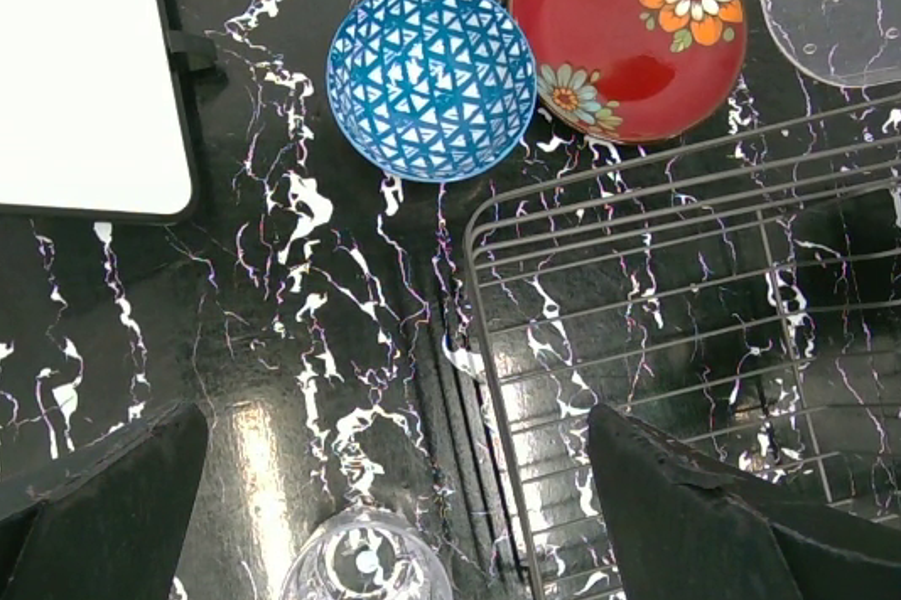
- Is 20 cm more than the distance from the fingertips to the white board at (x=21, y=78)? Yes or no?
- No
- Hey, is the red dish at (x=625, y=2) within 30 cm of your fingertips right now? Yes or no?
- No
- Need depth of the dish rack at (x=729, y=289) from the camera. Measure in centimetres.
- 43.0 cm
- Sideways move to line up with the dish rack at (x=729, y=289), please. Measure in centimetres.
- 21.2 cm to the right
